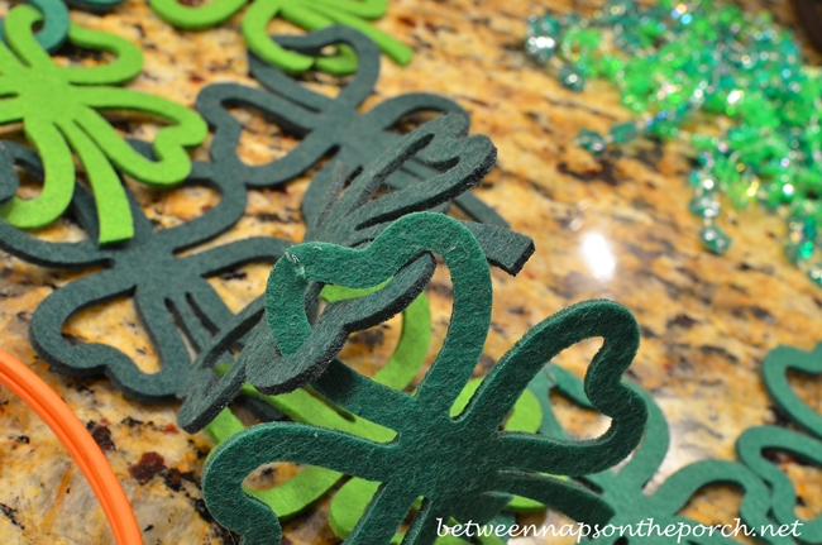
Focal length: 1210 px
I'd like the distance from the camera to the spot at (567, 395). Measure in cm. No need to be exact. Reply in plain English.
Somewhere near 30cm.
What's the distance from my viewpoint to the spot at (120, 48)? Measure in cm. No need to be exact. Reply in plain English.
The depth is 33cm.
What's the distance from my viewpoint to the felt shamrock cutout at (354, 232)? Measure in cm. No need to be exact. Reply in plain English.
Estimated at 24cm.
